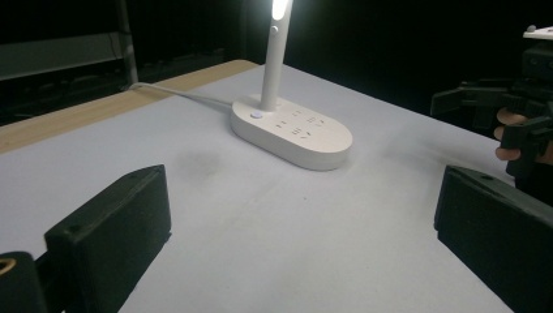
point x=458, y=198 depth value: 7.9 cm
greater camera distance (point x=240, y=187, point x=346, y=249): Point x=240, y=187
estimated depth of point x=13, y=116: 150.6 cm
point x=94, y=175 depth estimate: 29.8 cm
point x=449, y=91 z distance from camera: 33.4 cm
